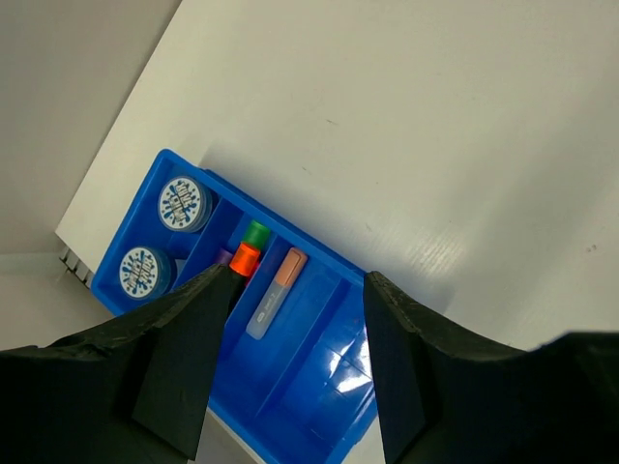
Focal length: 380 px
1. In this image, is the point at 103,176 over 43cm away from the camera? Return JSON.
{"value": true}
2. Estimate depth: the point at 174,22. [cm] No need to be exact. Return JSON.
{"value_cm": 56}
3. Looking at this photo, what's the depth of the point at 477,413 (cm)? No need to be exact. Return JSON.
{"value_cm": 6}
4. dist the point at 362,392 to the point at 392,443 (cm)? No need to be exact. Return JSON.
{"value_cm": 33}
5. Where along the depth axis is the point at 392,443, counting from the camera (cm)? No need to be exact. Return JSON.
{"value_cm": 10}
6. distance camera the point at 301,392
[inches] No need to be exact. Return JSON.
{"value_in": 17}
